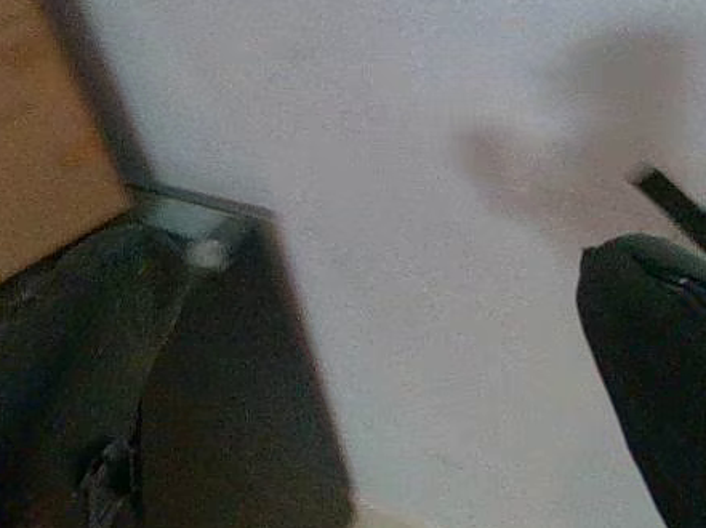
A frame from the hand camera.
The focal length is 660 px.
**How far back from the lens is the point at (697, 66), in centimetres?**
About 32.0 centimetres.

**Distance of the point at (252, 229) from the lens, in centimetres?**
About 55.9 centimetres.

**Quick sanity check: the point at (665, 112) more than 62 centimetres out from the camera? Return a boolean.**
False

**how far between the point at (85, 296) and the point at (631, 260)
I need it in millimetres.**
About 69 millimetres.

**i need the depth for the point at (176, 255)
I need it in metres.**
About 0.098 metres.

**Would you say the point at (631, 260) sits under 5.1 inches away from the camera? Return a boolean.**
True

